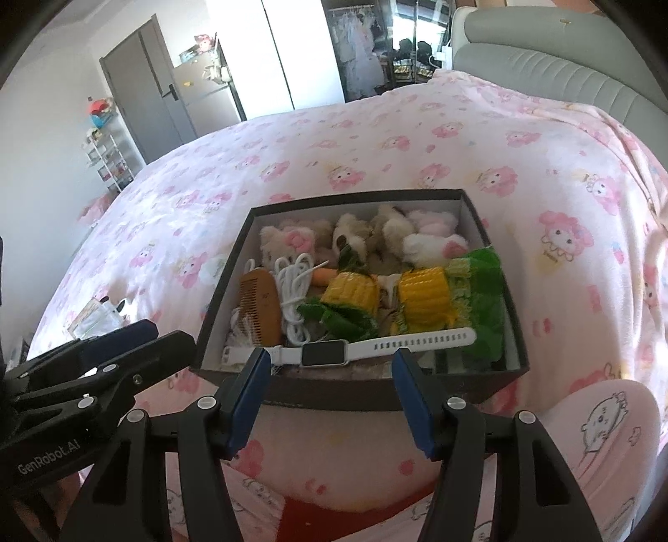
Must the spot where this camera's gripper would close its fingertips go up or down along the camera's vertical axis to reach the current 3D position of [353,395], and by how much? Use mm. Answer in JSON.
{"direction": "down", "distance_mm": 60}

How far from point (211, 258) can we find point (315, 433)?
35.7cm

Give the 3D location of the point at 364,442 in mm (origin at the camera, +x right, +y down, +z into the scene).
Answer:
(36, 170, 241)

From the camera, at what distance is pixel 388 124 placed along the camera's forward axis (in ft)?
2.136

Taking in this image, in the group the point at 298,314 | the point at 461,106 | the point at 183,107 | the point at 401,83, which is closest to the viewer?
the point at 298,314

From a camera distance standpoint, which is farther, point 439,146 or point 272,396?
point 439,146

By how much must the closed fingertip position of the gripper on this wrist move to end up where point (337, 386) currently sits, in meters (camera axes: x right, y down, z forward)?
(0.004, 0.042, 0.062)

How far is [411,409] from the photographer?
0.278ft

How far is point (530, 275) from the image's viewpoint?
0.234 metres

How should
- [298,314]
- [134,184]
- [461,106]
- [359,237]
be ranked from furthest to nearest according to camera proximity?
[134,184], [461,106], [359,237], [298,314]

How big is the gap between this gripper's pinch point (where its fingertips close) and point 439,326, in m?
0.125

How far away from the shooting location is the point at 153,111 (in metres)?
1.727

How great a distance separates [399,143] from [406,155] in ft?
0.244

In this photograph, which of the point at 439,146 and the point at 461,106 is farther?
the point at 461,106

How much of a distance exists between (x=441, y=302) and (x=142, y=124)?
318.0 centimetres

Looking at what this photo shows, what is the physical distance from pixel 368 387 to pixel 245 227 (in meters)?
0.252

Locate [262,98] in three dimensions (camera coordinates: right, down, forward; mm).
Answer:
(-511, -1408, 1509)

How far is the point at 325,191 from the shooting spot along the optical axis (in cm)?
49.5

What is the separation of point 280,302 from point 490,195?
0.341 meters

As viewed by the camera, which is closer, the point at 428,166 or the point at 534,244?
the point at 534,244

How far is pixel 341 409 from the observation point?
258 mm

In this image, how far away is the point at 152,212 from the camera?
0.663 meters

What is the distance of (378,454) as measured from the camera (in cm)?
23.0

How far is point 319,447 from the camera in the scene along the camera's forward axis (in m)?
0.248

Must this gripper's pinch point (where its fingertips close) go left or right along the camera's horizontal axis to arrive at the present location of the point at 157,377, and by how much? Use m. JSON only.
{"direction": "left", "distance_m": 0.079}

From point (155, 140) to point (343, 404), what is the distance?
3.105 metres

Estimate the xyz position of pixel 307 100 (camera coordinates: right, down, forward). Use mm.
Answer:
(-171, -1372, 1542)
